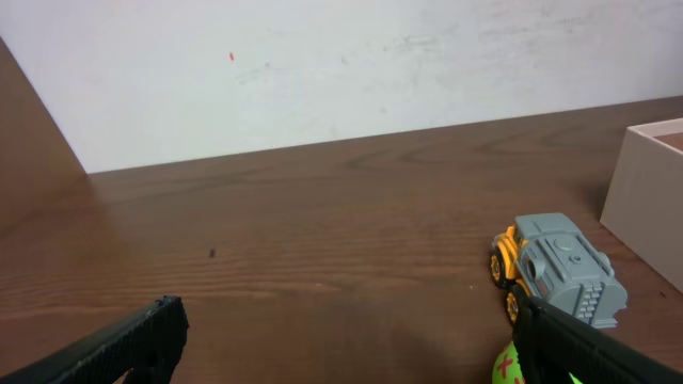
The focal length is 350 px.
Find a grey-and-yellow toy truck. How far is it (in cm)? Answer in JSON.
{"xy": [546, 259], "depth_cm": 23.0}
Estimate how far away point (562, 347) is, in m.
0.077
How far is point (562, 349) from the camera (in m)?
0.077
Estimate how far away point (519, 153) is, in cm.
48.3
